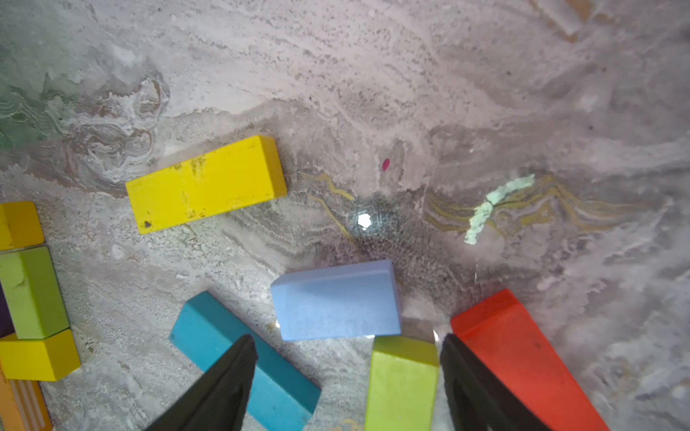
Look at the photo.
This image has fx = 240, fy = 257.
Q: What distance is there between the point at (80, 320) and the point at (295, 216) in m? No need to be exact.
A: 0.20
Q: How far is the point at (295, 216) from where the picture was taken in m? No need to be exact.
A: 0.13
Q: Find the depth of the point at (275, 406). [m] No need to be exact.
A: 0.13
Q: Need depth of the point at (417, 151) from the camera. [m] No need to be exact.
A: 0.11
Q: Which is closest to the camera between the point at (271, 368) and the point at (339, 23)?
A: point at (339, 23)
